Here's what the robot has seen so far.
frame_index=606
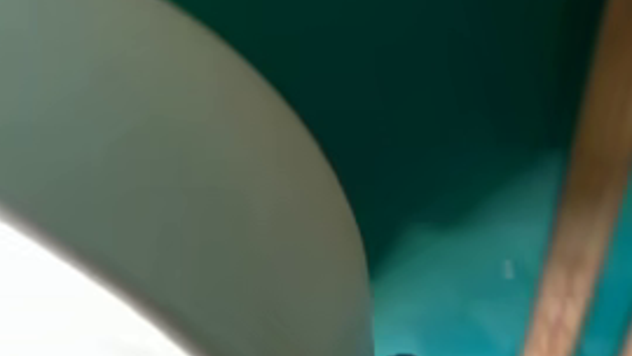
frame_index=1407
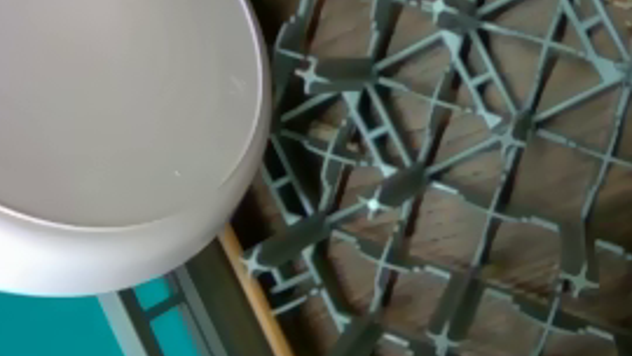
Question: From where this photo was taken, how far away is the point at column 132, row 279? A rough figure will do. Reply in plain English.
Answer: Depth: 261 millimeters.

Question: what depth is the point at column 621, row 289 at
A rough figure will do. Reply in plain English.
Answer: The point at column 621, row 289 sits about 328 millimeters away.

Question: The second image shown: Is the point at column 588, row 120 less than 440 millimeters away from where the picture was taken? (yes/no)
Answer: yes

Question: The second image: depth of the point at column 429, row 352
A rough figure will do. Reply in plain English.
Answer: That's 350 millimeters.

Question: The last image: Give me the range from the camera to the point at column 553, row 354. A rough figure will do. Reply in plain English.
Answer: The depth is 344 millimeters.

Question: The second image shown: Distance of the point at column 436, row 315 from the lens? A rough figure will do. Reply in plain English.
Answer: Approximately 335 millimeters.

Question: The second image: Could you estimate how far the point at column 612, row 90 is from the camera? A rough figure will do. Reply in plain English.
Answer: Looks like 314 millimeters.

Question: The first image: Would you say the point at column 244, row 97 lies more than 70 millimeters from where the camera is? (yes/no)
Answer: yes

